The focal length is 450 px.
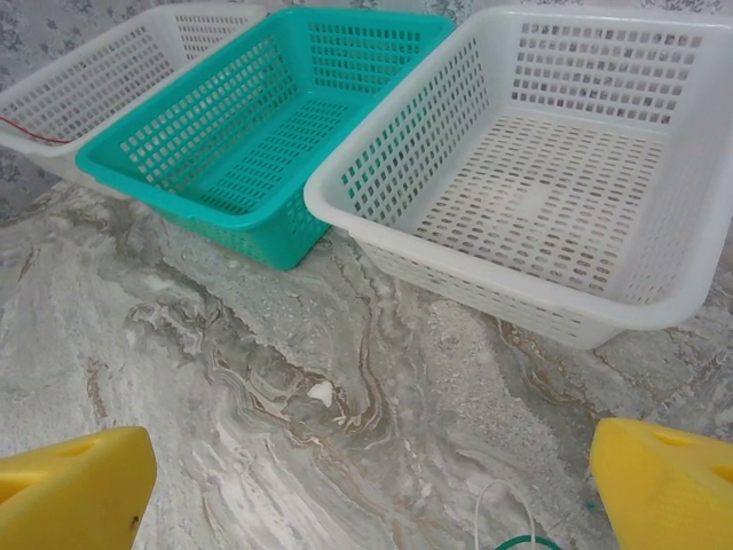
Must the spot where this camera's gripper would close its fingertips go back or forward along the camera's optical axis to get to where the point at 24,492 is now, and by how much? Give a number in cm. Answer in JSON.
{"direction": "back", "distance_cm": 2.7}

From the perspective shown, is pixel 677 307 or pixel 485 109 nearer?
pixel 677 307

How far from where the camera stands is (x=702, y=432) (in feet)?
0.92

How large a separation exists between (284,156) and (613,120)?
371mm

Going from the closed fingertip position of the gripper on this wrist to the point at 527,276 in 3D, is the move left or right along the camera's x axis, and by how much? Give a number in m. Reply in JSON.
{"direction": "right", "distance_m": 0.089}

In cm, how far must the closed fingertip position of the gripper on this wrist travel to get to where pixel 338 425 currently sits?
24.6

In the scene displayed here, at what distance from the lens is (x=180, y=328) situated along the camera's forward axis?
0.41 m

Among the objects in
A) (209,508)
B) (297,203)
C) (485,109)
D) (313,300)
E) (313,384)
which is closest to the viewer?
(209,508)

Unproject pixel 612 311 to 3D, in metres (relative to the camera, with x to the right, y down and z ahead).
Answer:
(0.126, 0.018, 0.229)

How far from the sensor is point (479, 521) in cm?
27.2

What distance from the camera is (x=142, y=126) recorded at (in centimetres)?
47.6

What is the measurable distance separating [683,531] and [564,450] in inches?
9.64

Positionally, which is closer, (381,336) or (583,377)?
(583,377)

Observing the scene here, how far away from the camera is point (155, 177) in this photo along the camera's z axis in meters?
0.50

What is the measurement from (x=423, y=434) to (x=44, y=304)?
41.7 cm

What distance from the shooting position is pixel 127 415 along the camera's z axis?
1.191ft

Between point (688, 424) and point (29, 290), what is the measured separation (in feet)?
2.02

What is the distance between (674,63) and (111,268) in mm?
600

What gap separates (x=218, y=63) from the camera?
1.736ft

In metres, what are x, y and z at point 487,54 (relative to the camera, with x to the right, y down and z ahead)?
(0.130, -0.242, 0.486)

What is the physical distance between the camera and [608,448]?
8.8cm

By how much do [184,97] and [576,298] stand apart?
0.47 m

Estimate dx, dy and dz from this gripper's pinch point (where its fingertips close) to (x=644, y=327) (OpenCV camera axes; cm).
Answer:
(13.7, -1.0, 12.9)

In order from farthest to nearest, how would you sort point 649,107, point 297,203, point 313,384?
point 649,107 → point 297,203 → point 313,384

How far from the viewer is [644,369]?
0.31 metres

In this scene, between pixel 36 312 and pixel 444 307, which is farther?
pixel 36 312

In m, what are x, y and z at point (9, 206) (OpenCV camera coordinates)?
(-0.514, -0.098, 0.634)
